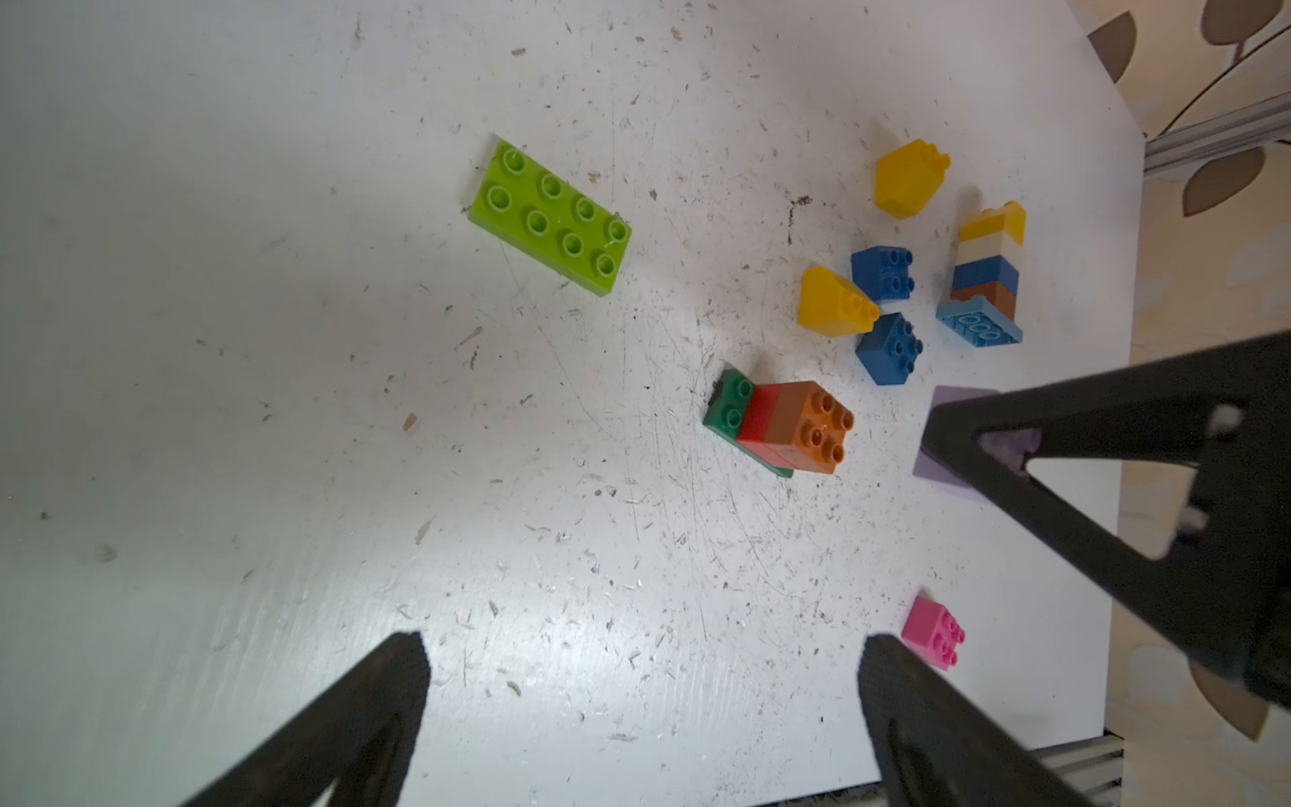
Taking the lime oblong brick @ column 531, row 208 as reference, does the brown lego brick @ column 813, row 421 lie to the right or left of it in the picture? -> right
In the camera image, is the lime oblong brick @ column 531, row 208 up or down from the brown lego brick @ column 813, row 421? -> up
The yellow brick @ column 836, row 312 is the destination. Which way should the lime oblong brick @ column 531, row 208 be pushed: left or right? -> right
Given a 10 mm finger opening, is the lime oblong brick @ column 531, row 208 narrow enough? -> no
